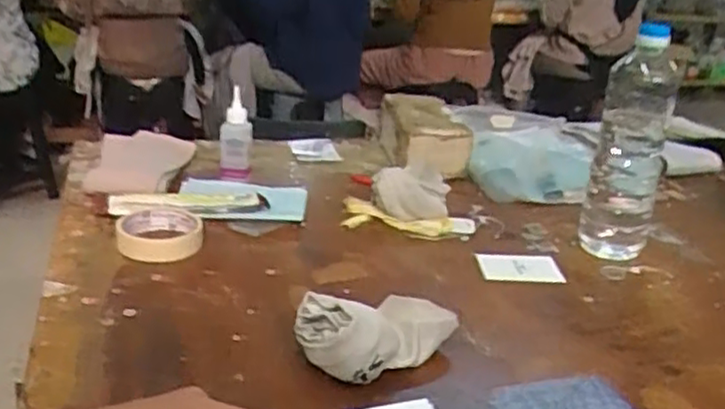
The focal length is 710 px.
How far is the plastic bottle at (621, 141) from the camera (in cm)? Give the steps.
Opposite edges: (659, 22), (607, 260)
True size ≈ 27.3 cm
Apparent size = sqrt((659 - 607)^2 + (260 - 22)^2) = 244 px
Distance from the camera = focal length * true size / apparent size = 710 * 27.3 / 244 = 79.4 cm
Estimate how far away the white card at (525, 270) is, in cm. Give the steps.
Opposite edges: (478, 266), (560, 270)
True size ≈ 9.5 cm
Apparent size = sqrt((560 - 478)^2 + (270 - 266)^2) = 82 px
Distance from the camera = focal length * true size / apparent size = 710 * 9.5 / 82 = 82.3 cm
